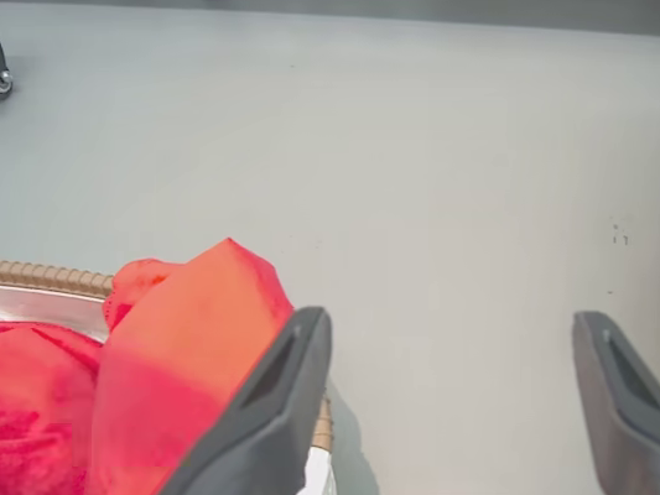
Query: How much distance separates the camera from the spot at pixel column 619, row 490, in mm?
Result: 78 millimeters.
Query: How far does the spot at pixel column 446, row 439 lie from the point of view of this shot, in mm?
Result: 389 millimeters.
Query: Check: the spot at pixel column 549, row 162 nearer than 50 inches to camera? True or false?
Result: True.
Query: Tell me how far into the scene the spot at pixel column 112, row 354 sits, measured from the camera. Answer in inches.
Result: 10.8 inches.
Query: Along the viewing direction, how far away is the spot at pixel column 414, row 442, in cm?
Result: 39.2 centimeters.
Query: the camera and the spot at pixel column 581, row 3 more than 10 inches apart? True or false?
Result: True.
